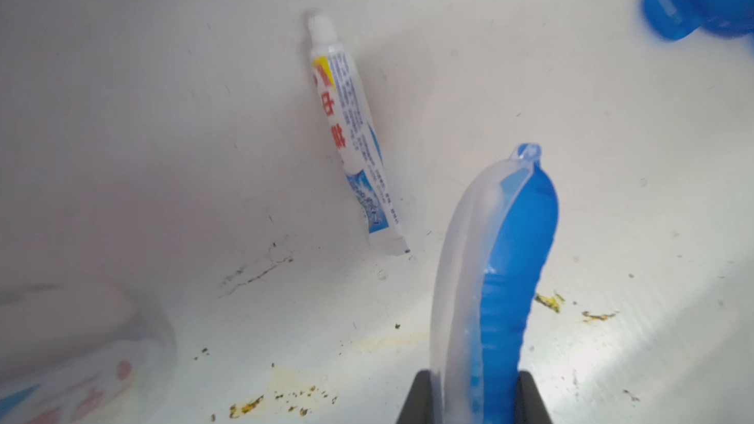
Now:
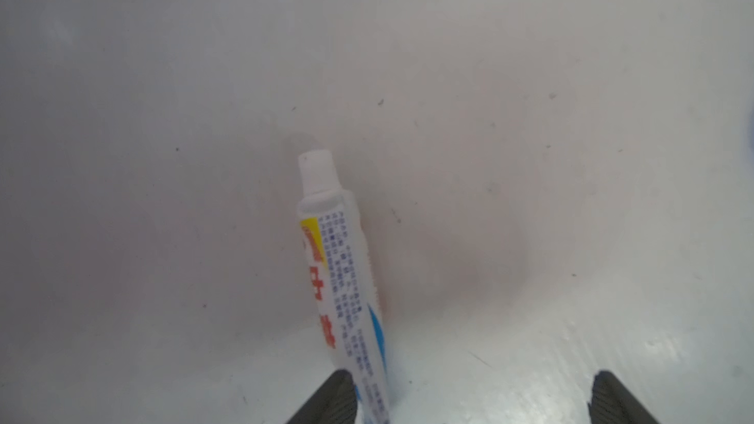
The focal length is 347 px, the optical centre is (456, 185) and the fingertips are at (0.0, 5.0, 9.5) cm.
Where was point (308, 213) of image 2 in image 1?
[319, 55]
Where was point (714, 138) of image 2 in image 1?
[608, 14]
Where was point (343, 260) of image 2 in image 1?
[347, 86]
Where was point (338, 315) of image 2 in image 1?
[346, 122]
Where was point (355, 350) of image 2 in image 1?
[361, 147]
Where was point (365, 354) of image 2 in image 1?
[368, 151]
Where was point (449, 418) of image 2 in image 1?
[433, 226]
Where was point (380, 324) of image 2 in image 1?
[377, 139]
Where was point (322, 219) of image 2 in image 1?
[330, 58]
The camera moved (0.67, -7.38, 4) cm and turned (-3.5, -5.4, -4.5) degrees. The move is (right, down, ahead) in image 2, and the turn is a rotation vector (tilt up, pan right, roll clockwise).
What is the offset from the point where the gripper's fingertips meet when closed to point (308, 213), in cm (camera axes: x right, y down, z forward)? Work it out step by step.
Match in image 1: (319, 55)
Lens distortion: small
Without the rotation = (319, 55) rotated by (3.5, 5.4, 4.5) degrees = (364, 26)
Parallax in y = 26 - 213 = -187 px
Pixels from centre = 26 - 185 = -159 px
Depth = (focal length * move down - pixels from centre * move ahead) / parallax = (347 * (-7.38) - (-159) * 4) / (-187) = (-2560.86 - (-636)) / (-187) = -1924.86 / (-187) = 10.3 cm
Right of the camera = (x - centre x) * depth / focal length = (308 - 456) * 10.3 / 347 = -4.4 cm
Down from the camera = (y - centre y) * depth / focal length = (213 - 185) * 10.3 / 347 = 0.8 cm
From the fingertips = (right, down, depth) - fingertips = (-4.4, 0.8, 10.3) - (0.0, 5.0, 9.5) = (-4.4, -4.2, 0.8) cm
Between the fingers? no
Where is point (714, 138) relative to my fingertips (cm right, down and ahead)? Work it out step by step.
Match in image 1: (608, 14)
Lens distortion: small, but non-square pixels can throw off triangulation
Depth by eye ≈ 13.5 cm
Right of the camera = (x - centre x) * depth / focal length = (714 - 456) * 13.5 / 347 = 10.0 cm
Down from the camera = (y - centre y) * depth / focal length = (138 - 185) * 13.5 / 347 = -1.8 cm
From the fingertips = (right, down, depth) - fingertips = (10.0, -1.8, 13.5) - (0.0, 5.0, 9.5) = (10.0, -6.8, 4.0) cm
Between the fingers? no
